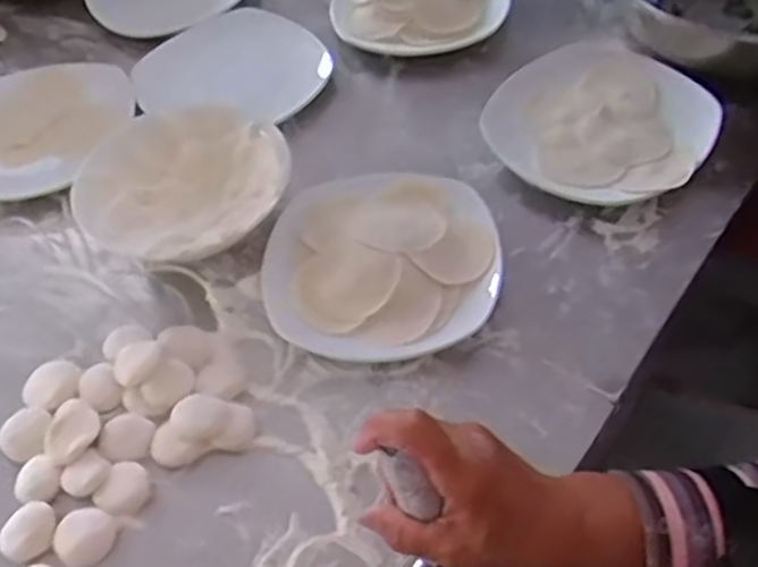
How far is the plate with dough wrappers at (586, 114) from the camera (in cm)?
68.6
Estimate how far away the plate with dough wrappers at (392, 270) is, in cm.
61.1
